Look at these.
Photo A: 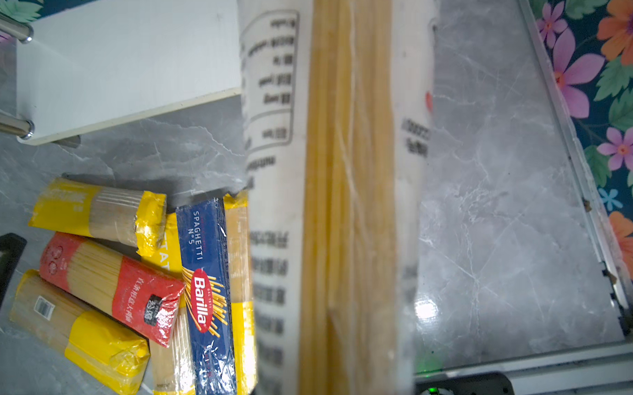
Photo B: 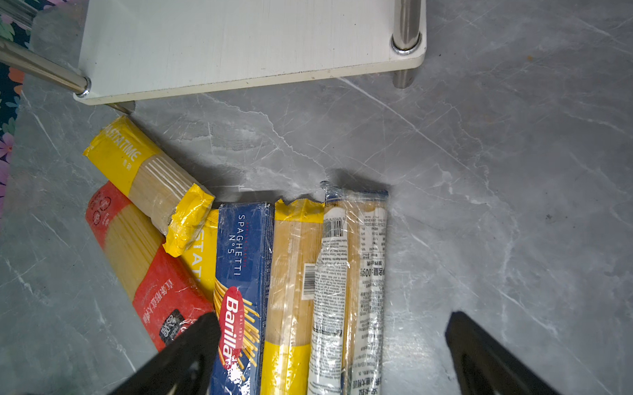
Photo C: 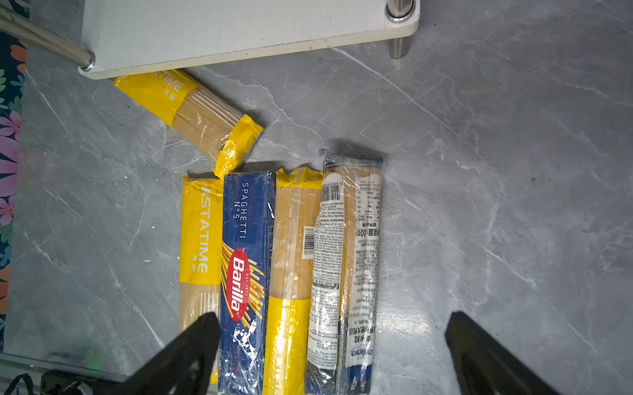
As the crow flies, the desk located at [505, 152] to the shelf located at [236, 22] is 14.1 inches.
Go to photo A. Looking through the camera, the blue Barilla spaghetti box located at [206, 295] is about 14.0 inches away.
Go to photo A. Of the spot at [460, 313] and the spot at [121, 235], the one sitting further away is the spot at [121, 235].
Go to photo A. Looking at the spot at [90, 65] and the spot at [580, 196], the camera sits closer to the spot at [580, 196].
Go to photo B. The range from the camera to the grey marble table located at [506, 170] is 9.7 inches.
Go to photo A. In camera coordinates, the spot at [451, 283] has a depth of 12.8 inches.
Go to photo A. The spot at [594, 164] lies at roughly 12.9 inches from the camera.
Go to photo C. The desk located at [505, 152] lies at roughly 10.0 inches from the camera.
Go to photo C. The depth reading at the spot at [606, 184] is 8.9 inches.
